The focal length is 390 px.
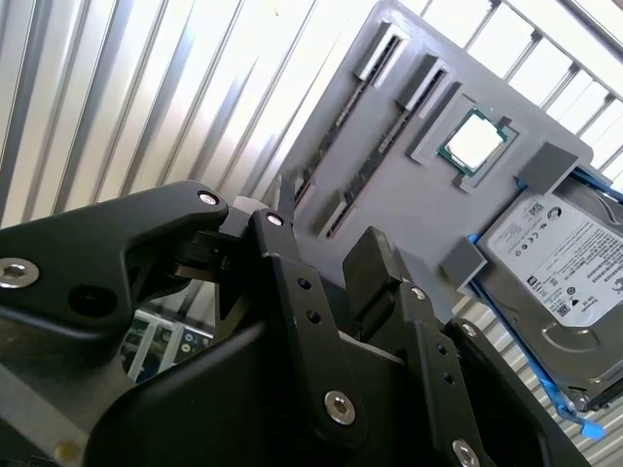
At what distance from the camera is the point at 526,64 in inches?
10.42

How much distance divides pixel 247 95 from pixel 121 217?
0.203 metres

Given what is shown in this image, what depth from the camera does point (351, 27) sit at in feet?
0.808

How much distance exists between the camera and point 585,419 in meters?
0.204

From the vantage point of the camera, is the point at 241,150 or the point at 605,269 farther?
the point at 241,150

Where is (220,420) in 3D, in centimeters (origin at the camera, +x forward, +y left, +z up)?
(5.9, 1.4, -2.9)

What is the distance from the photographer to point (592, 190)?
0.251m

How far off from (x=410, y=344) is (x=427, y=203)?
0.744ft

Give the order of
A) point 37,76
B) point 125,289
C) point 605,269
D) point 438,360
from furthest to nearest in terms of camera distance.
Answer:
point 37,76 > point 605,269 > point 438,360 > point 125,289

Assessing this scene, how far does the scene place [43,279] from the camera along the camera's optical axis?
0.195 ft

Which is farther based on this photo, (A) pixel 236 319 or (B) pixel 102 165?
(B) pixel 102 165

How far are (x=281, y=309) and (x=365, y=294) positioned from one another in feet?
0.203

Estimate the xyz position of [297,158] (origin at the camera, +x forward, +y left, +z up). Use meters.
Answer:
(0.283, 0.010, 0.055)

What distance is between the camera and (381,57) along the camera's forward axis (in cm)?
23.2

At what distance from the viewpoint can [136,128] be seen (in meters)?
0.270

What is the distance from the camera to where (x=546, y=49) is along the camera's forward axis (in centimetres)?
26.1

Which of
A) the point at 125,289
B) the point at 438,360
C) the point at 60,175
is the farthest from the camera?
the point at 60,175

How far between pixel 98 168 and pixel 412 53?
236 mm

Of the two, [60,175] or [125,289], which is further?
[60,175]

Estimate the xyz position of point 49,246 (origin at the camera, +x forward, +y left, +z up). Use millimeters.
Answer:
(66, 45, -2)

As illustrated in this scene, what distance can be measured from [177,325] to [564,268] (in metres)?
0.300

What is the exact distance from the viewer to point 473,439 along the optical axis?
71 mm

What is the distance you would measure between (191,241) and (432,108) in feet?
0.725
